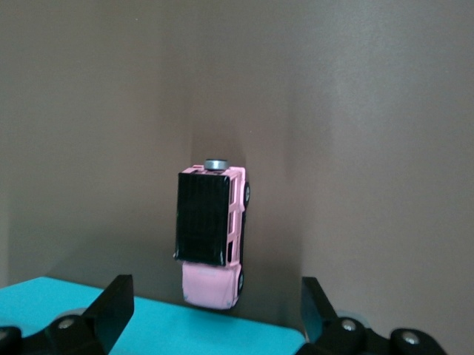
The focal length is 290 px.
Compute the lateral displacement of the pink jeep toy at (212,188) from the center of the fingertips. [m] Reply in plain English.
Should be 0.007 metres left.
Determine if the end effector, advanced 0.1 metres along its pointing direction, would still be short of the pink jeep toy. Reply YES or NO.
NO.
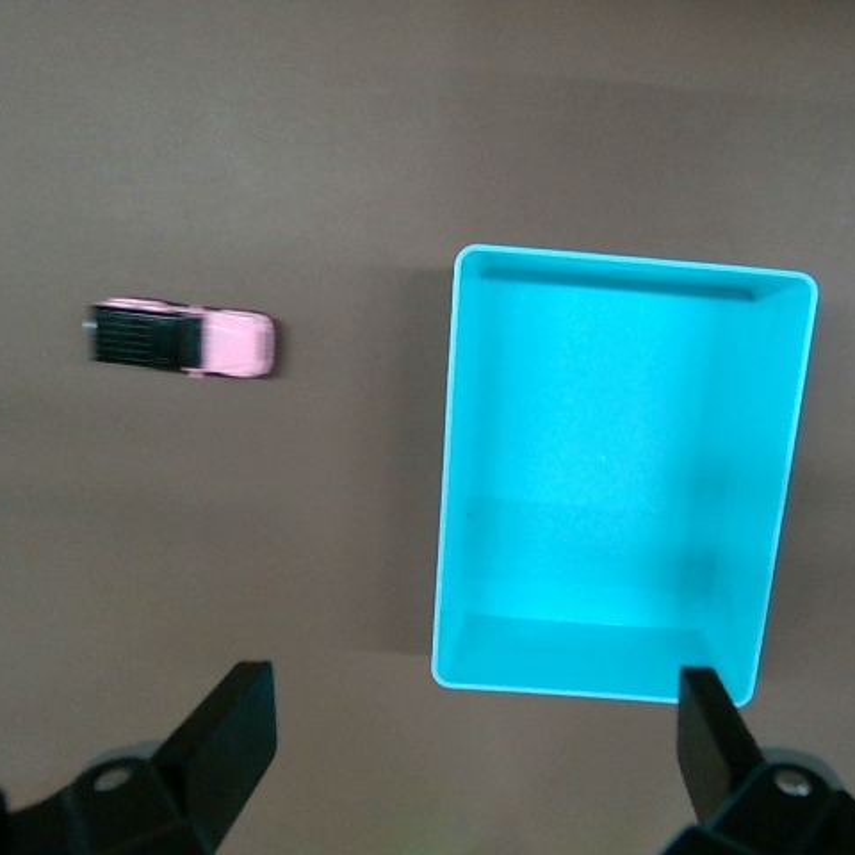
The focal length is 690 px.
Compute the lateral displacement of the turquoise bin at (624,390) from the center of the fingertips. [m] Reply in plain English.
Should be 0.094 metres right.
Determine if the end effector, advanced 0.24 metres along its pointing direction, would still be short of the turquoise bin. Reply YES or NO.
YES.
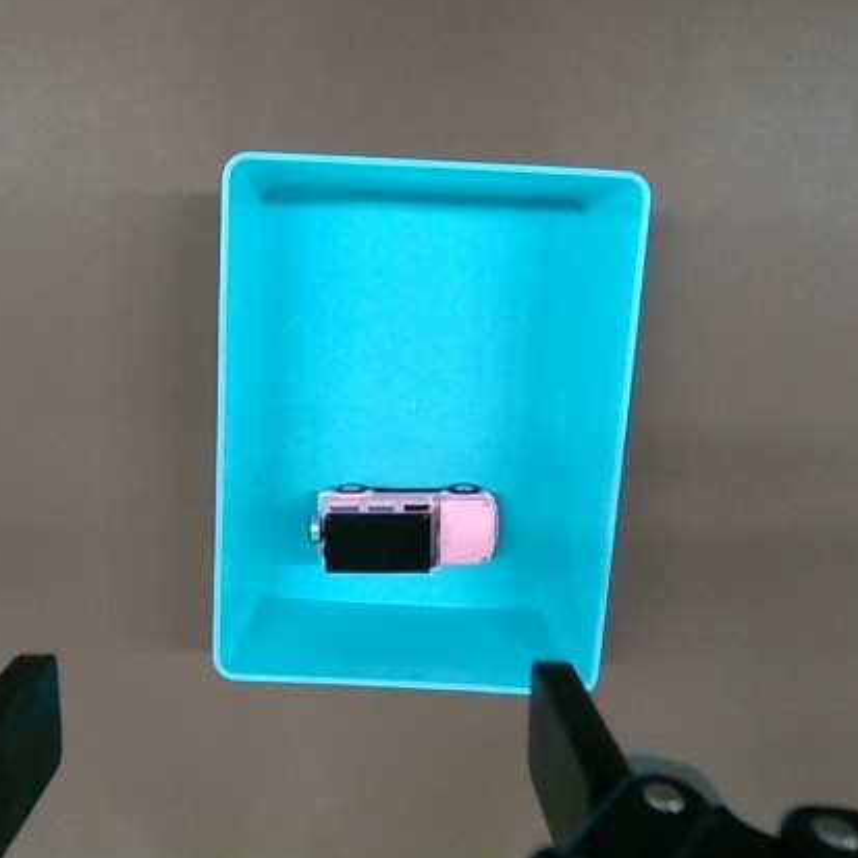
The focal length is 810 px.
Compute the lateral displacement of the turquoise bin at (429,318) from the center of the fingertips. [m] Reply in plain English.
Should be 0.067 metres right.
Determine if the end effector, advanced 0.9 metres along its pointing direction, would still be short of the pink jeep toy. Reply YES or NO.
NO.
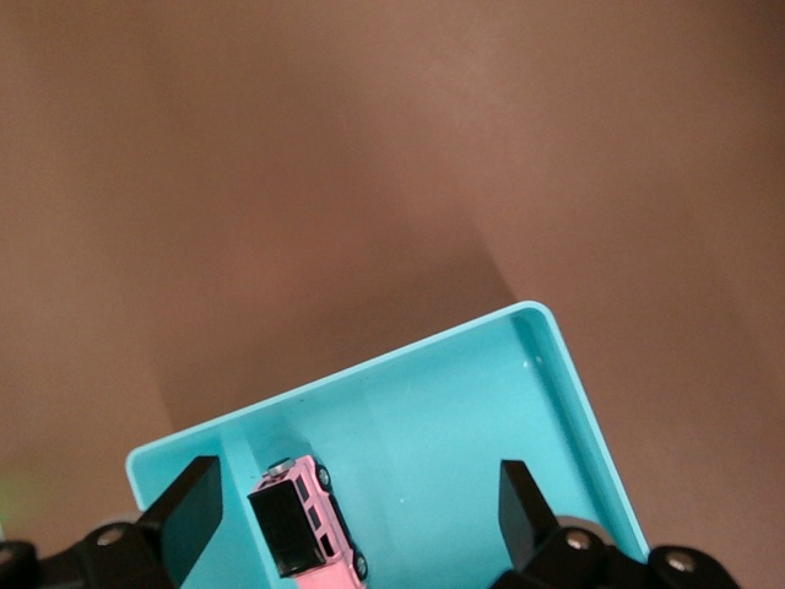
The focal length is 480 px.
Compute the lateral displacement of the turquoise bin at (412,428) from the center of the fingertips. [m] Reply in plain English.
Should be 0.027 metres right.
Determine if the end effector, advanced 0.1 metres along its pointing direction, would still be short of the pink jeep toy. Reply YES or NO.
YES.
